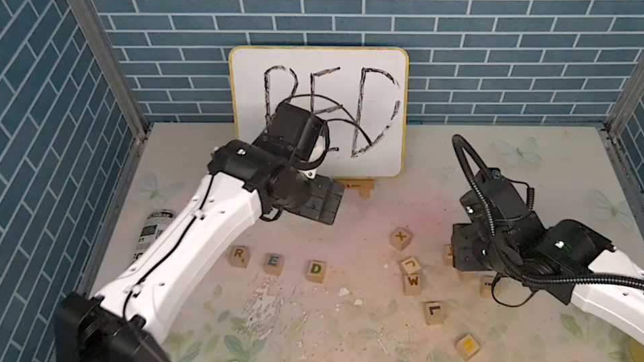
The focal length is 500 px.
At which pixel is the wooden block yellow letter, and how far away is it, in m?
(468, 345), 0.859 m
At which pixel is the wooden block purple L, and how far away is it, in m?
(435, 312), 0.903 m
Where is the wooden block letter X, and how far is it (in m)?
(399, 238), 0.999 m
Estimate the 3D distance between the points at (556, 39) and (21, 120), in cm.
104.8
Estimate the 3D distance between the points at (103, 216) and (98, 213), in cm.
2.2
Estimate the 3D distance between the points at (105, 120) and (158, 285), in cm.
80.8
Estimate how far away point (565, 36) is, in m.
1.077
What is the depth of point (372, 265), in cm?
98.7
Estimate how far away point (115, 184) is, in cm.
117.0
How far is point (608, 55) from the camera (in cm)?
112.4
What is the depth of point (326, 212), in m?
0.747
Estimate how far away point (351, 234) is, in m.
1.035
